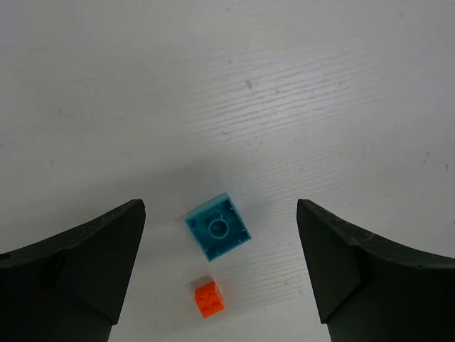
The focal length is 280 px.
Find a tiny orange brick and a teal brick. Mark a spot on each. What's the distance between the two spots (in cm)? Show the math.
Tiny orange brick: at (209, 298), depth ≈ 18.8 cm
Teal brick: at (217, 227), depth ≈ 17.9 cm
Offset in the image plane ≈ 5.0 cm
Depth offset = 18.8 - 17.9 = 0.9 cm
Straight-line distance = √(offset in the image plane² + depth offset²) = √(5.0² + 0.9²) = 5.1 cm
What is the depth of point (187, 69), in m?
0.188
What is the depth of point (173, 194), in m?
0.194
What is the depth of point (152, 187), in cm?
19.2
